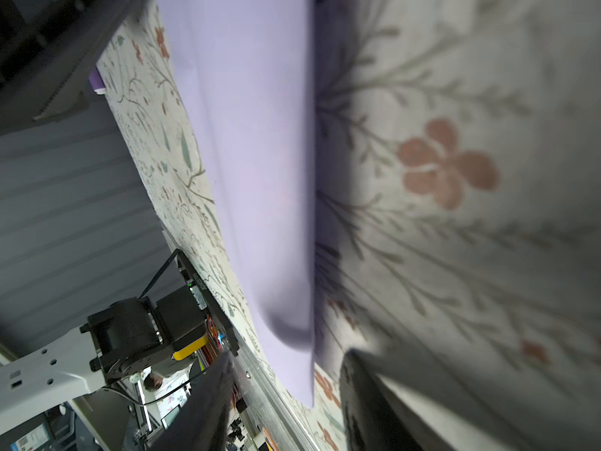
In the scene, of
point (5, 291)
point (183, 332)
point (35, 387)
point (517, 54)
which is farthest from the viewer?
point (5, 291)

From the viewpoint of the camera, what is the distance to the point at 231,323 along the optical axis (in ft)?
1.048

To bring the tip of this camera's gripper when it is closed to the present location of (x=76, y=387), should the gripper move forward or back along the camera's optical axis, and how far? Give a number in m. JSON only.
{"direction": "forward", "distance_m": 0.167}

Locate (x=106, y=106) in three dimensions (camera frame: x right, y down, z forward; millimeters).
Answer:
(-381, -218, 474)

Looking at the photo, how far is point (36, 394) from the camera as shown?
0.792ft

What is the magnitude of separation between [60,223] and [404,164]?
0.679 metres

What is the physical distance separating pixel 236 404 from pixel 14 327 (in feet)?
1.806

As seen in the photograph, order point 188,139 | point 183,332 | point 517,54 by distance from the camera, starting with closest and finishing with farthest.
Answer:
1. point 517,54
2. point 188,139
3. point 183,332

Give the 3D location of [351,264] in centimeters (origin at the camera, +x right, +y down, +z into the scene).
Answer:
(1.4, 1.0, 7.3)

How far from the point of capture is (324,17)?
0.155ft

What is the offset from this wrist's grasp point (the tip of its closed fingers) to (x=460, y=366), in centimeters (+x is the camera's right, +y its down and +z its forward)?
(3.9, -2.0, -3.8)

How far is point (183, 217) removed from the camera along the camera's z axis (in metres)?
0.276

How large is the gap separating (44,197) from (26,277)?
166 mm

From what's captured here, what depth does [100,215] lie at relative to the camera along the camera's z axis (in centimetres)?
53.5

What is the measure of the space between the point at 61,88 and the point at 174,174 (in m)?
0.136

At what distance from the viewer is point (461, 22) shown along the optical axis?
34 mm

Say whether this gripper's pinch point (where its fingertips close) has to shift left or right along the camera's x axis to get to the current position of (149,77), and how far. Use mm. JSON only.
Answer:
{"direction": "left", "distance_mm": 94}

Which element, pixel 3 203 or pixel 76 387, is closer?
pixel 76 387

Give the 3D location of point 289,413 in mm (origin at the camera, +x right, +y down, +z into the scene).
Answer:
(-11, 164, 239)

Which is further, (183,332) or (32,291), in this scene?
(32,291)

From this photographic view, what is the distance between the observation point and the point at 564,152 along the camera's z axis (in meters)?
0.033

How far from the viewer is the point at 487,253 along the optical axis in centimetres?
4.4

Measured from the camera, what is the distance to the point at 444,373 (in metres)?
0.063

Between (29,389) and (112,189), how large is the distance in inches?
15.48

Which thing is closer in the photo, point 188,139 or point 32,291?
point 188,139

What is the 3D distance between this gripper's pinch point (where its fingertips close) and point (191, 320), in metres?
0.311

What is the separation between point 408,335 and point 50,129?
637 millimetres
